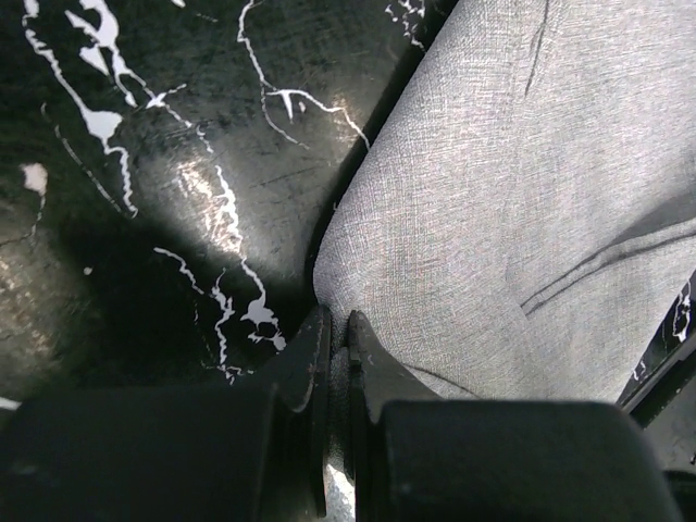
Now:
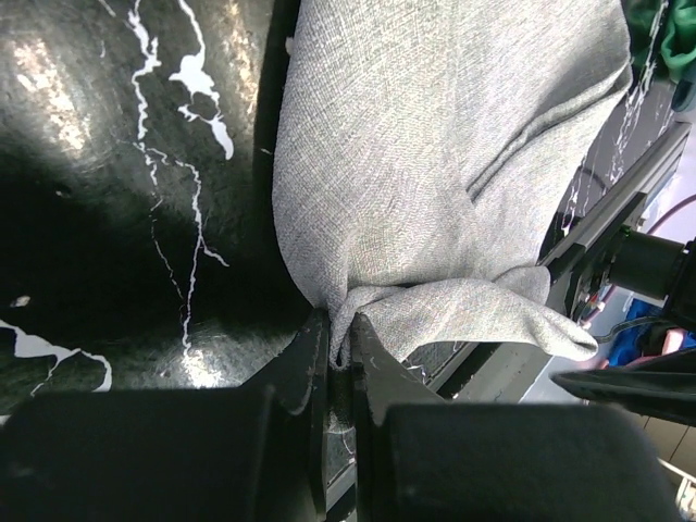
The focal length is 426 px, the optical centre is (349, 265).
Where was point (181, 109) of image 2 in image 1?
[250, 336]
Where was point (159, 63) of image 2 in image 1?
[233, 312]
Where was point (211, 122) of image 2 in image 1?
[273, 338]
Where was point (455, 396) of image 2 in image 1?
on the gripper
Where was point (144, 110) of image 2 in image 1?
[224, 344]
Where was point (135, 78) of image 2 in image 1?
[217, 326]
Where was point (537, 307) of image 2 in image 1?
hidden
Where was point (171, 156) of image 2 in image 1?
[244, 368]
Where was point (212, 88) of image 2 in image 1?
[272, 316]
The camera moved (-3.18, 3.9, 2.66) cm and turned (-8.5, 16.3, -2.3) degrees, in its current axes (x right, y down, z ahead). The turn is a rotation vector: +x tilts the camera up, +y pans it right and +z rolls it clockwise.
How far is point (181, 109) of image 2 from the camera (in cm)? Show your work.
In image 1: (250, 336)
Lens distortion: small
With the camera's turn undone = (250, 336) rotated by (8.5, -16.3, 2.3) degrees = (110, 269)
Disparity in y = 269 - 109 = 160 px
Pixels from centre = 269 - 265 = 4 px
Depth = (focal length * move down - pixels from centre * move ahead) / disparity = (426 * 3.9 - 4 * 2.66) / 160 = (1661.4 - 10.64) / 160 = 1650.76 / 160 = 10.3 cm
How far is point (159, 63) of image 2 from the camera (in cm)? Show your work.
In image 1: (233, 312)
Lens distortion: small
With the camera's turn undone = (233, 312) rotated by (8.5, -16.3, 2.3) degrees = (88, 242)
Disparity in y = 242 - 63 = 179 px
Pixels from centre = 242 - 265 = -23 px
Depth = (focal length * move down - pixels from centre * move ahead) / disparity = (426 * 3.9 - (-23) * 2.66) / 179 = (1661.4 - (-61.18)) / 179 = 1722.58 / 179 = 9.6 cm
